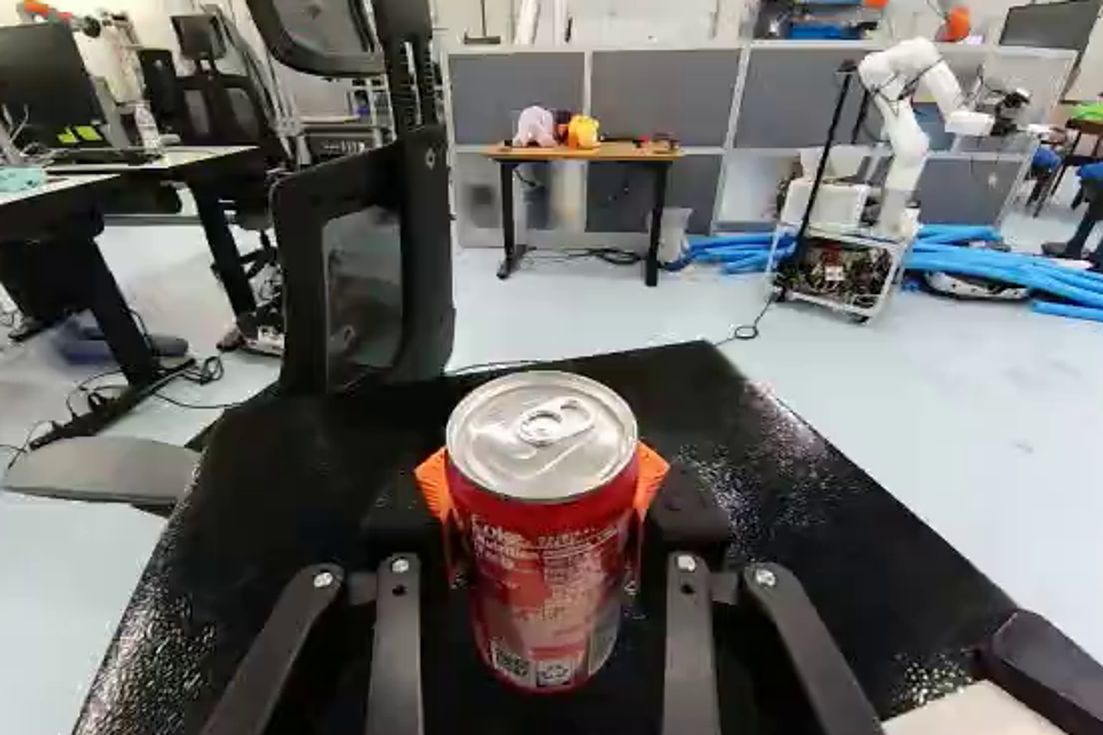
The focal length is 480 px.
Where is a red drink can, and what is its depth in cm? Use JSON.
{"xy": [541, 443], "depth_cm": 13.0}
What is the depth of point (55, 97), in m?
1.60
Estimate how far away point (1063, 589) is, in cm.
113.6
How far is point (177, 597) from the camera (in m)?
0.26
